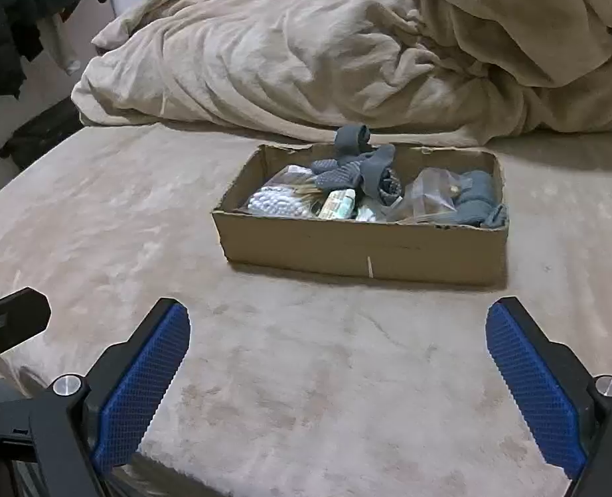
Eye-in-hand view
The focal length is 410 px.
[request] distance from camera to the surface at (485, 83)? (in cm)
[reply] ~47.7 centimetres
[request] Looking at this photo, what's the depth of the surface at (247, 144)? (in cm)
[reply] ~59.8 centimetres
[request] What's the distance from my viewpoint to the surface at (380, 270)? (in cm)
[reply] ~34.3 centimetres
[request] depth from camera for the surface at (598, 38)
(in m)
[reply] ~0.342 metres
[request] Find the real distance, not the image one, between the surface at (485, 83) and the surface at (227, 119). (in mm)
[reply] ~401 millimetres
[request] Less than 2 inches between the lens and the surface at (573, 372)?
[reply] No
